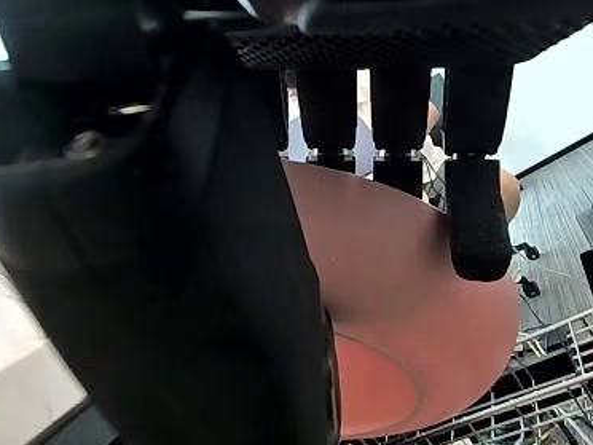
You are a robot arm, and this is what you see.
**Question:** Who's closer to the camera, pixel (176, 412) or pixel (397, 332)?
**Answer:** pixel (176, 412)

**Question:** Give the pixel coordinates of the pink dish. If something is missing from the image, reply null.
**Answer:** (404, 319)

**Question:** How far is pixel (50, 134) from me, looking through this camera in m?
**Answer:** 0.06 m

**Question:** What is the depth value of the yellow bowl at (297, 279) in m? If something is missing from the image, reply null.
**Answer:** null

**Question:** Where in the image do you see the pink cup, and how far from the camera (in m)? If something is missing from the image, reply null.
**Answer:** null

